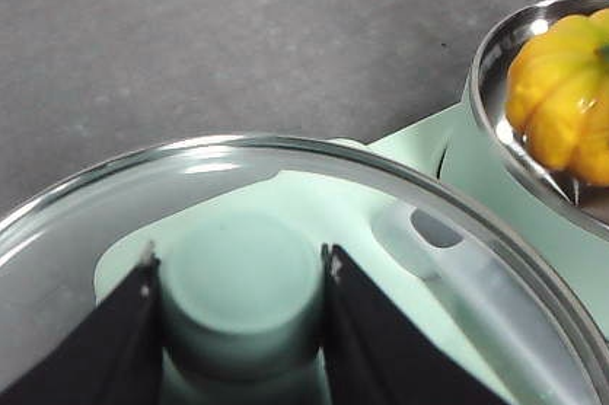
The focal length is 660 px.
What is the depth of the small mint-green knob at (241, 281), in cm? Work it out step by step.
True size ≈ 2.9 cm
Edges: (241, 213), (241, 380)
Size in the image = 380 - 213 = 167 px
Depth = focal length * true size / size in the image = 660 * 2.9 / 167 = 11.5 cm
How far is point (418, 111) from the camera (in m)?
0.490
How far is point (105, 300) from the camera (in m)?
0.100
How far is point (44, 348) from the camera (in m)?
0.161
